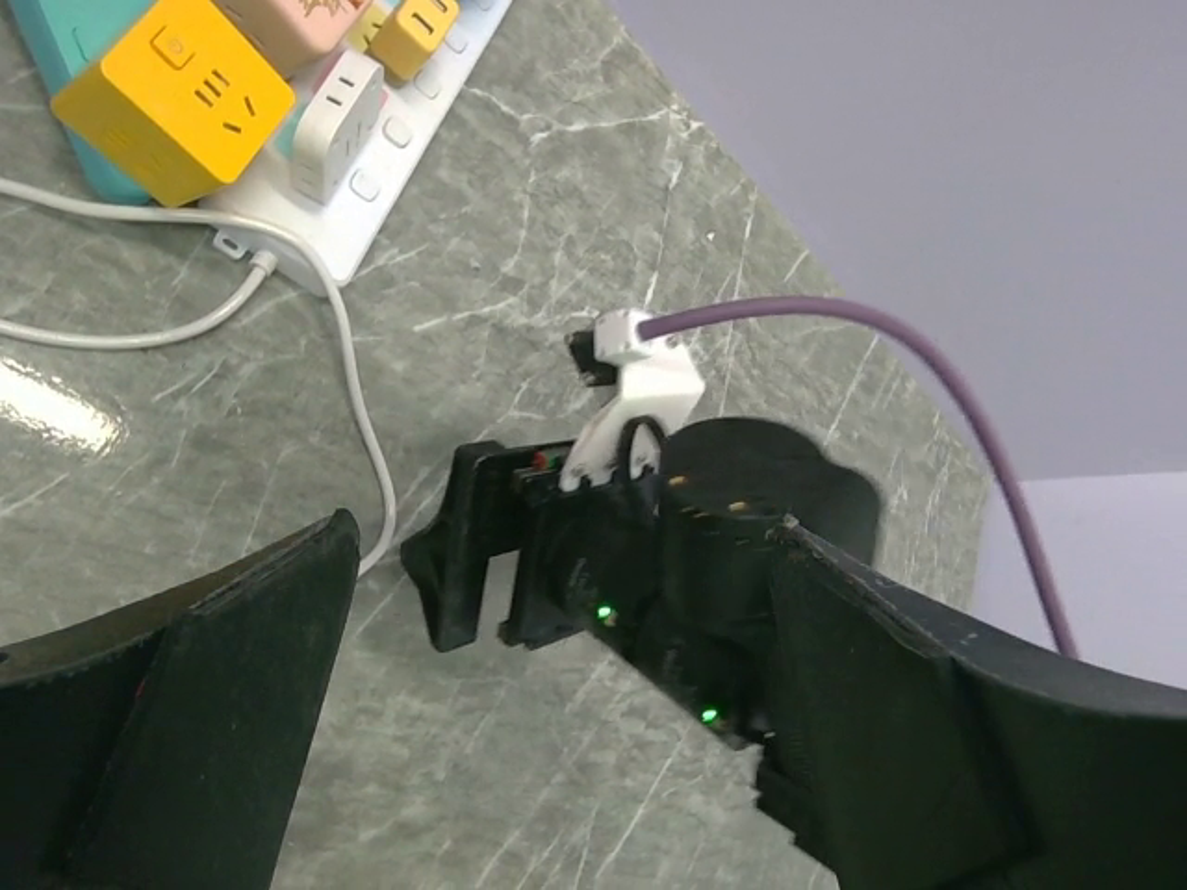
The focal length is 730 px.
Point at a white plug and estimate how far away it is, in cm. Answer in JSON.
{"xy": [340, 119], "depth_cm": 33.5}
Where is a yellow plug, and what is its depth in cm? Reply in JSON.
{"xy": [182, 102], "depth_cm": 28.8}
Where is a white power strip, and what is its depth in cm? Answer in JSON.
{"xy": [340, 227], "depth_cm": 38.7}
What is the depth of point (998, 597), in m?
0.93
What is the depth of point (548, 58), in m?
0.54
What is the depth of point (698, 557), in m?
0.23
